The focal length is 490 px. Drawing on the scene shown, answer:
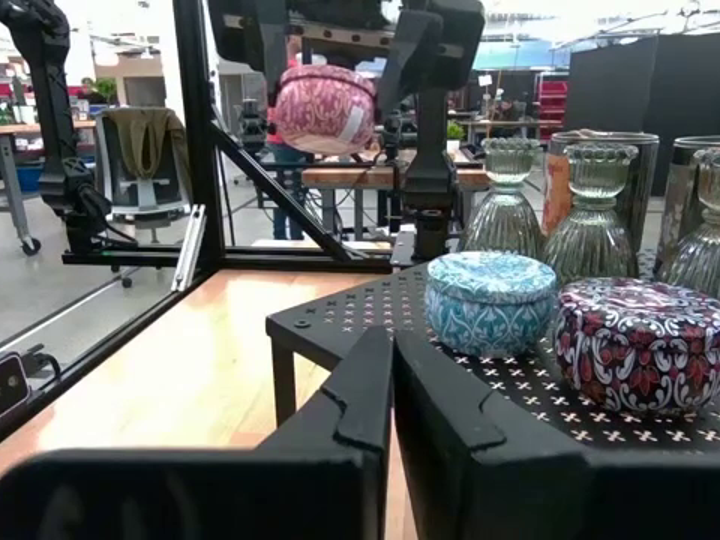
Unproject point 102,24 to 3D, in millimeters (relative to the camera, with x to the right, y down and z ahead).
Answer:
(-2089, -1992, 3839)

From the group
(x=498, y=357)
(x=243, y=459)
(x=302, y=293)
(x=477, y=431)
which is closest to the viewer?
(x=243, y=459)

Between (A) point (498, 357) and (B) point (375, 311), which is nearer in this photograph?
(A) point (498, 357)

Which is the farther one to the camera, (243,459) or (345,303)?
(345,303)

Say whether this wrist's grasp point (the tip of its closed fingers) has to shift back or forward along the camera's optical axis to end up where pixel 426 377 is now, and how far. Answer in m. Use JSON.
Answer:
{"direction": "back", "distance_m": 0.029}

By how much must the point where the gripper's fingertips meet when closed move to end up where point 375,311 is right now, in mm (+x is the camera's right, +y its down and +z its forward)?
(1, 5, 170)

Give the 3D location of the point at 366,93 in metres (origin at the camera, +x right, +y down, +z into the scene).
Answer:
(0.004, -0.103, 0.282)

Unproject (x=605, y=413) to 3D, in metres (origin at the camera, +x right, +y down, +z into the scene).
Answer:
(0.091, 0.053, 0.180)

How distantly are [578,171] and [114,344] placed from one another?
49.4 centimetres

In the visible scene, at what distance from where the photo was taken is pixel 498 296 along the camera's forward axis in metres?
0.210

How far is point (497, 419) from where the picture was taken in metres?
0.066

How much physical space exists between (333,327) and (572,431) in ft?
0.431

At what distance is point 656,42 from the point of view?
84.92 inches

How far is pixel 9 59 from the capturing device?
369.2cm

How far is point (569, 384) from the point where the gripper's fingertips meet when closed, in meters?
0.122

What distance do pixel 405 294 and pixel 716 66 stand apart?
2.586 meters

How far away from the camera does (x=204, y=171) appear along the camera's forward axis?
73.9 cm

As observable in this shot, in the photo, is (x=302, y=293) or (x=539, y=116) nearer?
(x=302, y=293)

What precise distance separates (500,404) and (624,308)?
0.133 m

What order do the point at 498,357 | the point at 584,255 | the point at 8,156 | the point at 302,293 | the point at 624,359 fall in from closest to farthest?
the point at 624,359
the point at 498,357
the point at 584,255
the point at 302,293
the point at 8,156

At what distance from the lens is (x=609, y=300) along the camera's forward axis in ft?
0.612

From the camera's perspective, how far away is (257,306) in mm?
647

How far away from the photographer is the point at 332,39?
0.339 metres

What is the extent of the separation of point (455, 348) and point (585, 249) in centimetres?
11.0

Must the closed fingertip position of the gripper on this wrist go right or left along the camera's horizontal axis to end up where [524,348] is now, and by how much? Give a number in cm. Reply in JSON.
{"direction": "right", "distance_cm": 6.7}

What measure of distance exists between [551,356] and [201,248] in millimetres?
662

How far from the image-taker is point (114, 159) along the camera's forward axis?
2.273 m
